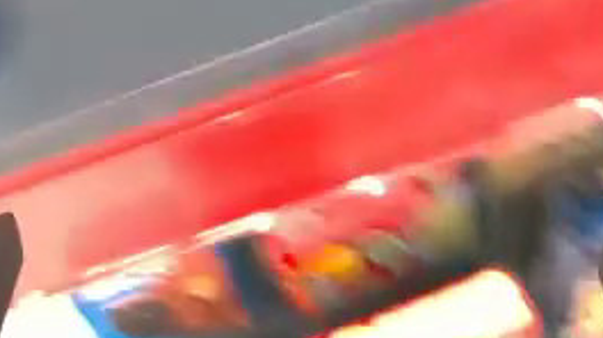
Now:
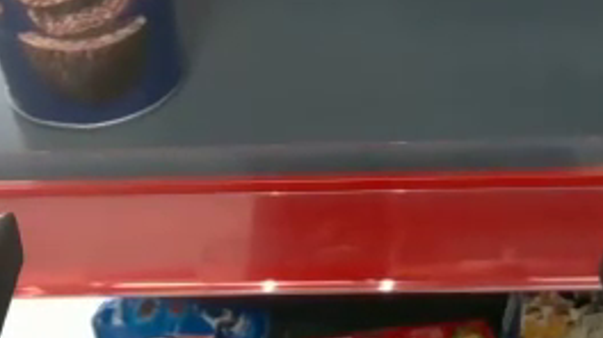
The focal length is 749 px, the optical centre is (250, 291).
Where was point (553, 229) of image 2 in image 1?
[468, 81]
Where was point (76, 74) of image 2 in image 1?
out of view
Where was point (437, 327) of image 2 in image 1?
hidden
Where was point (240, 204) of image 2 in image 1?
[116, 167]
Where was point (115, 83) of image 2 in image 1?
out of view
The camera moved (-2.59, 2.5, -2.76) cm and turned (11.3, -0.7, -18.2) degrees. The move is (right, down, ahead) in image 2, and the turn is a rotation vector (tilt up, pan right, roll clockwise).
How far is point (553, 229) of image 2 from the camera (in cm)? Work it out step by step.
In image 1: (468, 81)
Lens distortion: small
With the camera's turn undone = (468, 81) rotated by (-11.3, 0.7, 18.2) degrees = (503, 308)
Disparity in y = 308 − 229 = 79 px
Pixels from centre = 308 − 291 = 17 px
Depth = (focal length × move down − pixels from centre × move ahead) / disparity = (749 × 2.5 − 17 × (-2.76)) / 79 = (1872.5 − (-46.92)) / 79 = 1919.42 / 79 = 24.3 cm
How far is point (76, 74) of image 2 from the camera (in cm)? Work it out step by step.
In image 1: out of view, so can't triangulate
Estimated depth ≈ 23.5 cm
